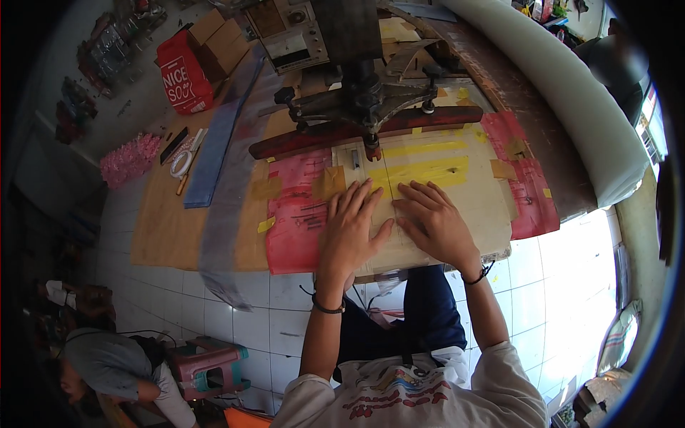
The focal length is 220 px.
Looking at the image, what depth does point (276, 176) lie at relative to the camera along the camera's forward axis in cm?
44.9

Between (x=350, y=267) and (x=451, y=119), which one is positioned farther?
(x=451, y=119)

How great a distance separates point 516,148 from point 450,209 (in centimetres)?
25.2

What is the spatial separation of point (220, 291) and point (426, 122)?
56.1 cm

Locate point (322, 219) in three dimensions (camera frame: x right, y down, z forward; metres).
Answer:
(-0.027, 0.016, 0.385)

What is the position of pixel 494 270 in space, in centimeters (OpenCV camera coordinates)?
(89.5, 34.5, 98.5)

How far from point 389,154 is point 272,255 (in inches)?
11.59

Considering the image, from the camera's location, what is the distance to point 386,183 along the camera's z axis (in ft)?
1.28

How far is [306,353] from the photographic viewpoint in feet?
1.13

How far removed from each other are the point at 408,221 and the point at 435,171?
0.12 meters

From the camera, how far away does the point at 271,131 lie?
50.8 cm

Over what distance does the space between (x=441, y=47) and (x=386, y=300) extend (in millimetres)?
1129

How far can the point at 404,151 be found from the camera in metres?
0.41

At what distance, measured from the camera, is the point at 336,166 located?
0.42 metres

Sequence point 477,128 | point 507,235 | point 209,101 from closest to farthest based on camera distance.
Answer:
point 507,235
point 477,128
point 209,101

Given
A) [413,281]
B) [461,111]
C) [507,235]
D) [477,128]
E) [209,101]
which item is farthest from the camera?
[209,101]

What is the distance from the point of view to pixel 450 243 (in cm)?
29.0

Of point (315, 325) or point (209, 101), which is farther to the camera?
point (209, 101)

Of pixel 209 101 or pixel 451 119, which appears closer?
pixel 451 119

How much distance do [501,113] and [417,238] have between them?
397mm

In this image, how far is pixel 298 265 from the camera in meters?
0.38

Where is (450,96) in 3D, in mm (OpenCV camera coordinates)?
(277, -282, 436)

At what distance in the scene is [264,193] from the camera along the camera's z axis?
0.44m
